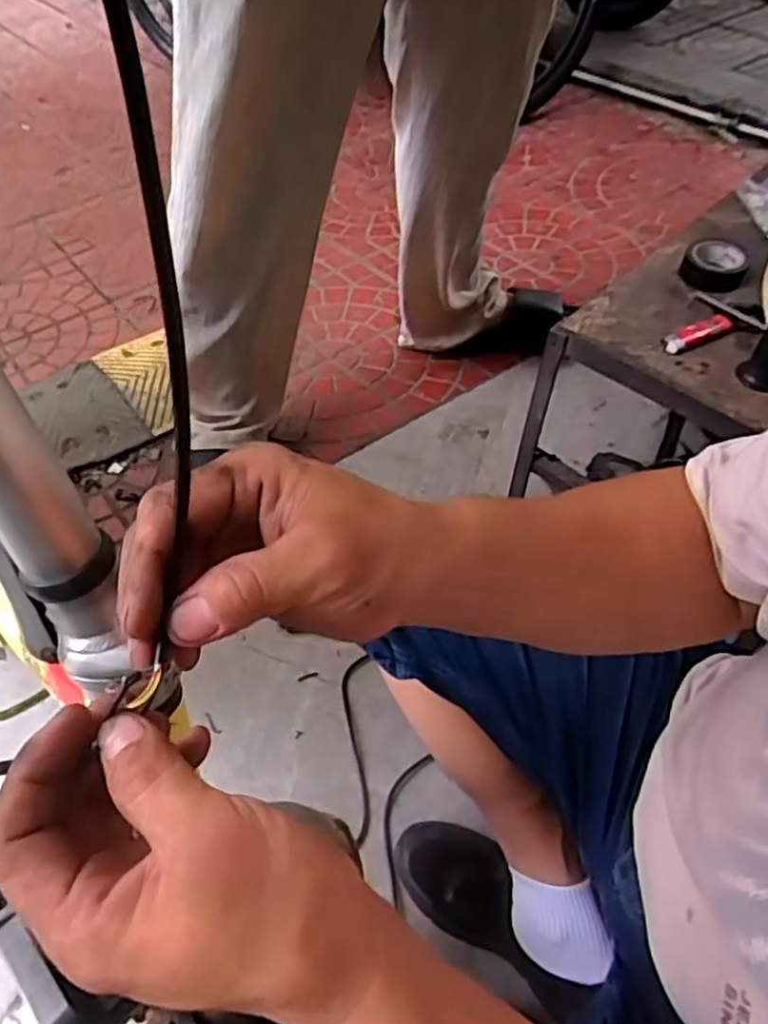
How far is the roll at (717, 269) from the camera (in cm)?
79.5
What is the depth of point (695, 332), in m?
0.741
